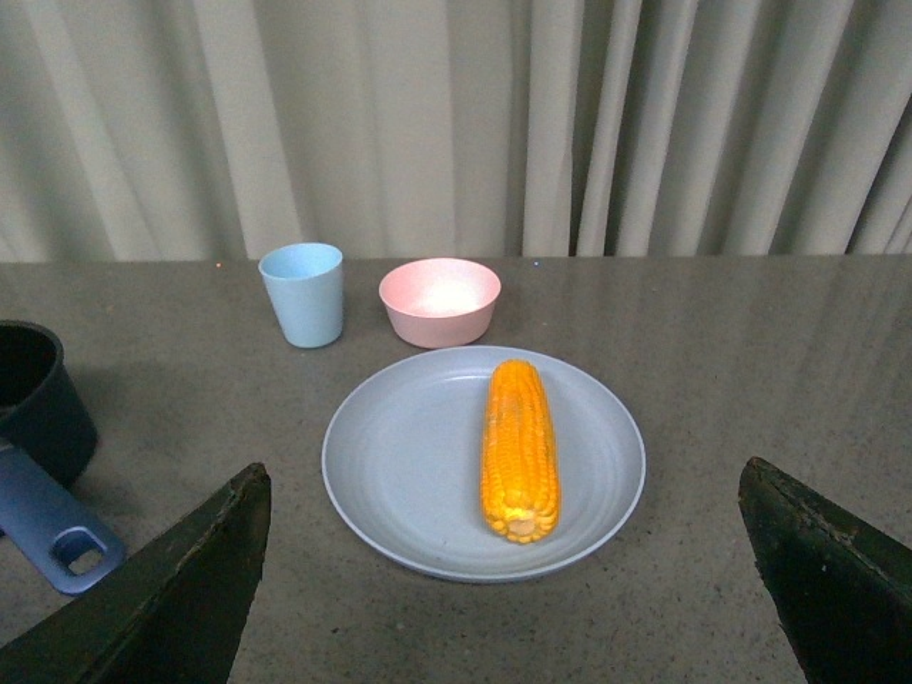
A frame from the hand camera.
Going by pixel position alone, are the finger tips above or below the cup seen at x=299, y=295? Below.
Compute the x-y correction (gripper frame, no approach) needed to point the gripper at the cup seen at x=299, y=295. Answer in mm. Left: 149 millimeters / down: 143 millimeters.
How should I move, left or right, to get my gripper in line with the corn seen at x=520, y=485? Right.
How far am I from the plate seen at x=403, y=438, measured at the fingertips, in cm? Approximately 33.9 centimeters.
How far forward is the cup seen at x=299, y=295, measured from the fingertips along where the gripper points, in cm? Approximately 38.5 centimeters.
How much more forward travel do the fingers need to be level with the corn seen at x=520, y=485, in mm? Approximately 177 millimeters.
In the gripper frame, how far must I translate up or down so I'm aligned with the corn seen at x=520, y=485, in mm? Down: 171 millimeters.
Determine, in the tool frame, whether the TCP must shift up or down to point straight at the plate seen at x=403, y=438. Down.
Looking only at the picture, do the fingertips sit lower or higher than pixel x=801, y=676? Higher.
